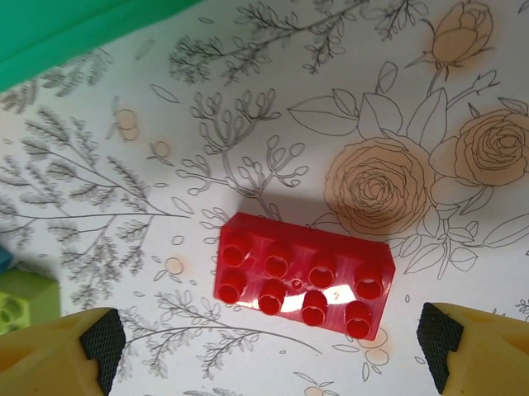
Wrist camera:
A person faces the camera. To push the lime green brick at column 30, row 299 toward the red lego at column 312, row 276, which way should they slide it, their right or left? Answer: left
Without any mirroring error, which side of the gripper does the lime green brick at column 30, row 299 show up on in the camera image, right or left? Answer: left
